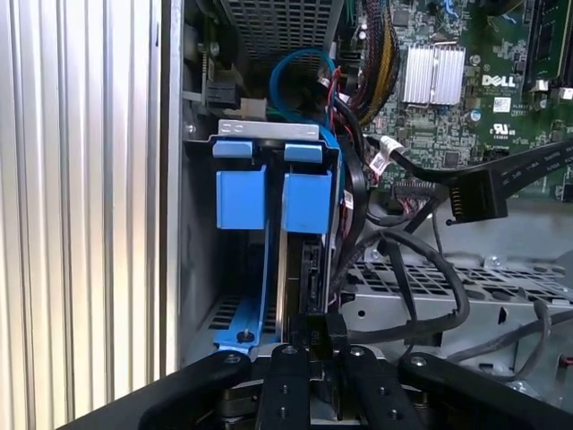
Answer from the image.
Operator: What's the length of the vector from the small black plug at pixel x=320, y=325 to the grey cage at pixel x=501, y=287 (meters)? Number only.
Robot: 0.171
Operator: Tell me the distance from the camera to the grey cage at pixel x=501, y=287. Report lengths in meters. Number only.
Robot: 0.253
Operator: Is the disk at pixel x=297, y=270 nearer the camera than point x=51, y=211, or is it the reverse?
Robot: disk at pixel x=297, y=270
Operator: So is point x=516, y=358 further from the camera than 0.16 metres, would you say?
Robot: yep
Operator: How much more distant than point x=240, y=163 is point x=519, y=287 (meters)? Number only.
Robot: 0.081
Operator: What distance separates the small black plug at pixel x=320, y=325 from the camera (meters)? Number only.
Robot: 0.157
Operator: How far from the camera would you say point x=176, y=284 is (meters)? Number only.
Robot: 0.154
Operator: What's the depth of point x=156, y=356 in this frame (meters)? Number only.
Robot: 0.334
